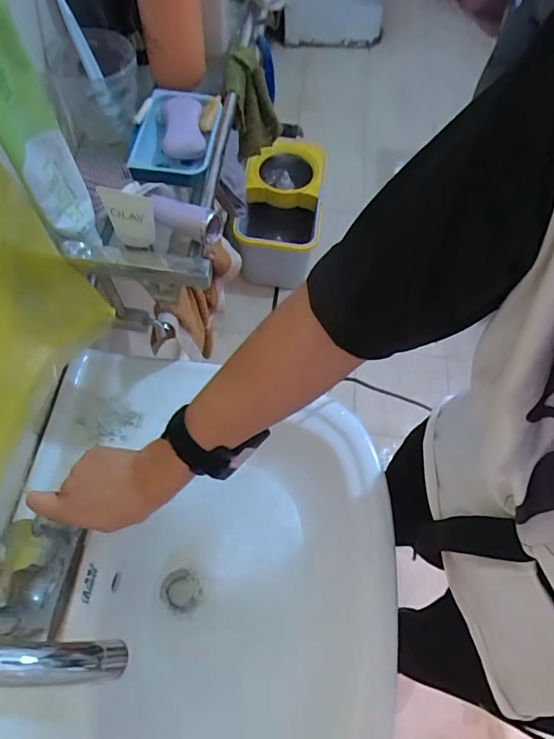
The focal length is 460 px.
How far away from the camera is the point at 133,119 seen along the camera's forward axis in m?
0.495

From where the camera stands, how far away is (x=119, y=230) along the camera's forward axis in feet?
1.334

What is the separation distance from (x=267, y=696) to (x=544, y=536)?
1.335ft

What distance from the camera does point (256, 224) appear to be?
63.37 inches

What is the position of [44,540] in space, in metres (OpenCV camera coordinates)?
(-0.224, 0.165, 0.440)

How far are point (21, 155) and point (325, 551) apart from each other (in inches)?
21.85

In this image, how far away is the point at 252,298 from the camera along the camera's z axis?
1.583 meters

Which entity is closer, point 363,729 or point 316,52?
point 363,729

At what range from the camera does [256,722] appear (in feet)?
1.706

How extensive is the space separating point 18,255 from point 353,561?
527 millimetres

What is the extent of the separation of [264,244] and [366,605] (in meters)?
1.087

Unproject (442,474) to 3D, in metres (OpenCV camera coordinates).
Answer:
(0.170, 0.107, 0.469)

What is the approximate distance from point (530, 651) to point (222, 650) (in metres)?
0.360

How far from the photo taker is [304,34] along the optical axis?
222.8cm

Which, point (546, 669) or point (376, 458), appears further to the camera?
point (376, 458)

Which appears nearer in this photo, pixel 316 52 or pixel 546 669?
pixel 546 669

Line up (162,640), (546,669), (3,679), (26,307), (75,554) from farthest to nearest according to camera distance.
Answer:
1. (162,640)
2. (75,554)
3. (26,307)
4. (546,669)
5. (3,679)

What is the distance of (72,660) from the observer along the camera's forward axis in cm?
26.8

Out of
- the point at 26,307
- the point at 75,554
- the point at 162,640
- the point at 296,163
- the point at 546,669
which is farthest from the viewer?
the point at 296,163

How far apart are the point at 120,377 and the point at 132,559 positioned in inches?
9.19

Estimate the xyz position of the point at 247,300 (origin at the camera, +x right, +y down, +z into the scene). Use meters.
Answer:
(-0.100, -0.237, 1.573)

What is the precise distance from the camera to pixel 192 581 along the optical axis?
1.903 ft

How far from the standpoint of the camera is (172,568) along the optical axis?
1.967ft
